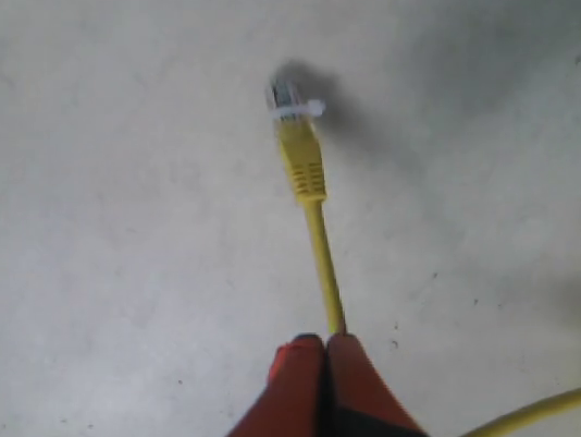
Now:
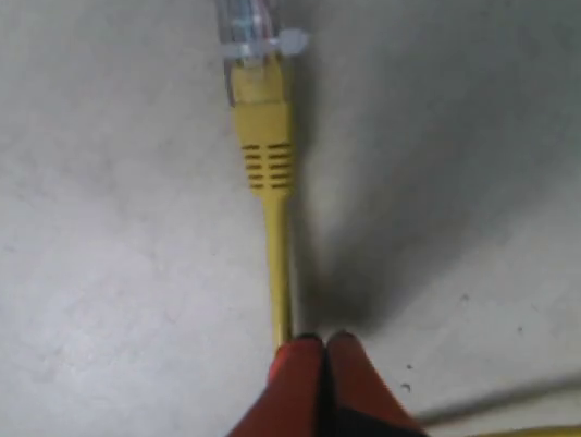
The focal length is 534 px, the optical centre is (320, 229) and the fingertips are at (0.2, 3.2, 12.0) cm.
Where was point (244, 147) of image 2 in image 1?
[292, 167]
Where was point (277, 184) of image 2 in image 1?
[317, 188]
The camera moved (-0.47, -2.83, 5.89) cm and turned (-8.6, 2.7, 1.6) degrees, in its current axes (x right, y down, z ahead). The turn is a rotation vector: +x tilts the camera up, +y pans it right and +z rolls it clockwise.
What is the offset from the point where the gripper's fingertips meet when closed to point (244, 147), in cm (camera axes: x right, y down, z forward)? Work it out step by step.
In image 1: (292, 167)
Lens distortion: small
With the camera's turn undone = (292, 167) rotated by (8.6, -2.7, -1.6) degrees = (263, 84)
Parallax in y = 84 − 147 = -63 px
Pixels from centre = 84 − 229 = -145 px
Depth = (focal length × move down − pixels from centre × move ahead) ÷ parallax = (534 × (-2.83) − (-145) × 5.89) ÷ (-63) = (-1511.22 − (-854.05)) ÷ (-63) = -657.17 ÷ (-63) = 10.4 cm
Right of the camera = (x − centre x) × depth ÷ focal length = (244 − 320) × 10.4 ÷ 534 = -1.5 cm
Down from the camera = (y − centre y) × depth ÷ focal length = (147 − 229) × 10.4 ÷ 534 = -1.6 cm
From the fingertips = (right, down, depth) − fingertips = (-1.5, -1.6, 10.4) − (0.2, 3.2, 12.0) = (-1.7, -4.8, -1.6) cm
Between the fingers? no
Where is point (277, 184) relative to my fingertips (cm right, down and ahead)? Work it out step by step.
In image 1: (317, 188)
Lens distortion: small
With the camera's turn undone = (317, 188) rotated by (8.6, -2.7, -1.6) degrees = (289, 106)
Parallax in y = 106 − 184 = -78 px
Pixels from centre = 106 − 229 = -123 px
Depth = (focal length × move down − pixels from centre × move ahead) ÷ parallax = (534 × (-2.83) − (-123) × 5.89) ÷ (-78) = (-1511.22 − (-724.47)) ÷ (-78) = -786.75 ÷ (-78) = 10.1 cm
Right of the camera = (x − centre x) × depth ÷ focal length = (277 − 320) × 10.1 ÷ 534 = -0.8 cm
Down from the camera = (y − centre y) × depth ÷ focal length = (184 − 229) × 10.1 ÷ 534 = -0.9 cm
From the fingertips = (right, down, depth) − fingertips = (-0.8, -0.9, 10.1) − (0.2, 3.2, 12.0) = (-1.0, -4.1, -1.9) cm
Between the fingers? no
